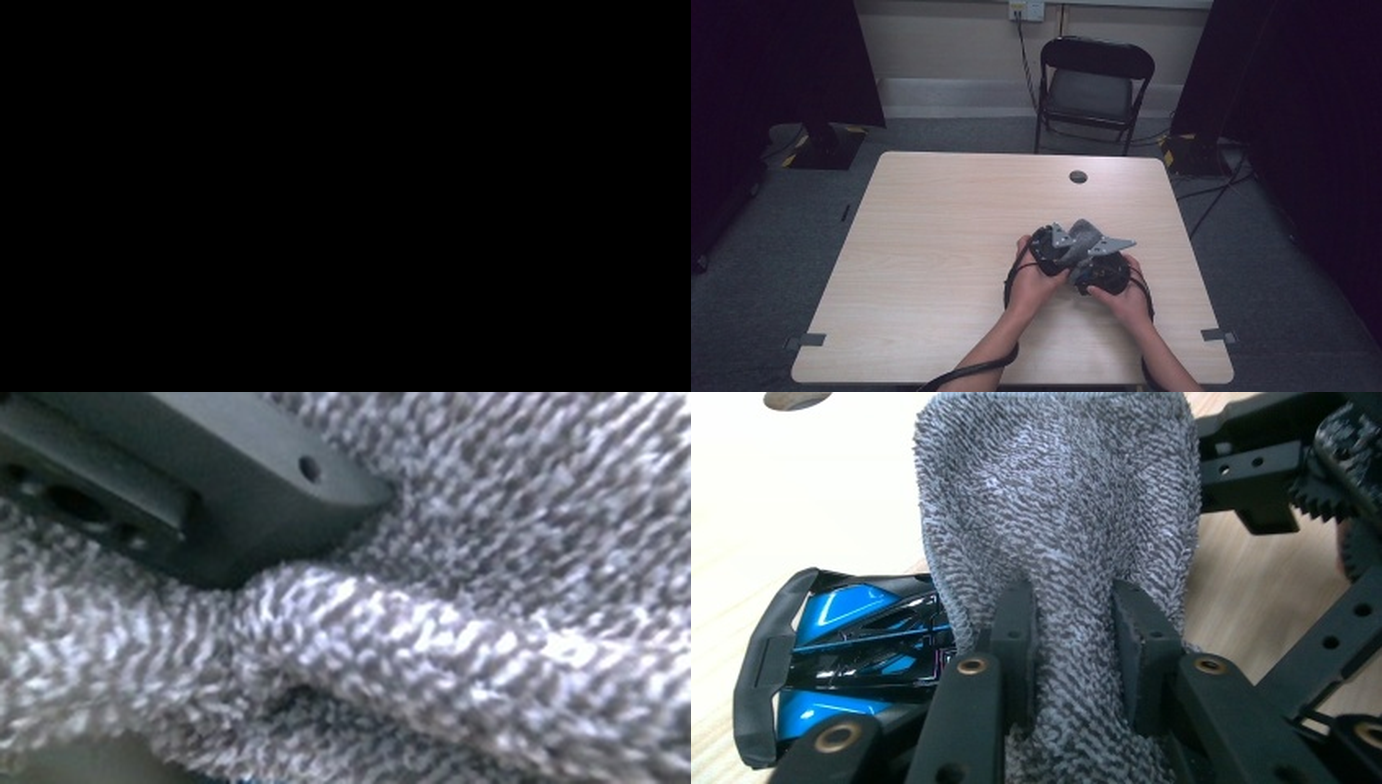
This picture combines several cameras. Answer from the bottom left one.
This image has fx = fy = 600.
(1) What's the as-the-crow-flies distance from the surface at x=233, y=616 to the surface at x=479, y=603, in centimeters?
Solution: ~2.6 cm
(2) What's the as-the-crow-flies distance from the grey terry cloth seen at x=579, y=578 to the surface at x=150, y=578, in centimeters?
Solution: ~4.5 cm
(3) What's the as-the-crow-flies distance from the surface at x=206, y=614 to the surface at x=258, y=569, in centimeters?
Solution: ~1.0 cm
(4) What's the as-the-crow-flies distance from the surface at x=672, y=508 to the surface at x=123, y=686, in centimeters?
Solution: ~6.0 cm
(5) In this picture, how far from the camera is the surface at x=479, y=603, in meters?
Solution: The camera is 0.062 m from the surface at x=479, y=603.
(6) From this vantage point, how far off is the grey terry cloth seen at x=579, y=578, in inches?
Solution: Estimated at 2.3 in.
